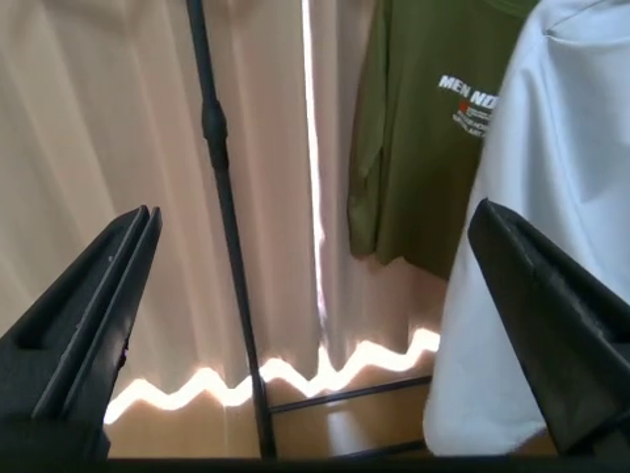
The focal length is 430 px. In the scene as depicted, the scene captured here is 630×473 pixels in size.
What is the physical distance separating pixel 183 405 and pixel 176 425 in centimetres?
5.9

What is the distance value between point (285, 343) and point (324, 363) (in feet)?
0.471

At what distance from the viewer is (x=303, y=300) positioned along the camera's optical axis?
1058mm

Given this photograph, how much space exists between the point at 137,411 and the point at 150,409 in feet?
0.124

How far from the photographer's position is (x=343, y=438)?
3.628 ft

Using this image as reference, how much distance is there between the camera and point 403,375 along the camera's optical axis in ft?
4.082

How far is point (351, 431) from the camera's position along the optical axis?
112.1 cm

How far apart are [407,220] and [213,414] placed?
75.0cm

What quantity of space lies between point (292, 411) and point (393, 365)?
32.1cm

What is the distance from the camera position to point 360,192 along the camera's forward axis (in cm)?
90.1

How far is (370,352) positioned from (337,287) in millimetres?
288

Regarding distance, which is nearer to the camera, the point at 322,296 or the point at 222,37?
the point at 222,37

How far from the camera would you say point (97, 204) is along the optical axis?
2.584 ft

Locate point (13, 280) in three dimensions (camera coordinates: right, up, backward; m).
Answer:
(-0.635, -0.093, -0.843)

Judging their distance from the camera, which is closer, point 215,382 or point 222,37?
point 222,37

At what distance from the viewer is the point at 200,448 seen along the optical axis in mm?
1078

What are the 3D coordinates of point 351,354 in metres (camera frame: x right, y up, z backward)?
(0.101, -0.335, -1.221)

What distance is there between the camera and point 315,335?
3.694ft

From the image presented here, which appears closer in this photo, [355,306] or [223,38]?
[223,38]

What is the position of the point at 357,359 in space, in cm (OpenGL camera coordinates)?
(12.0, -35.1, -122.5)

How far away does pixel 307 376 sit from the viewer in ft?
3.938
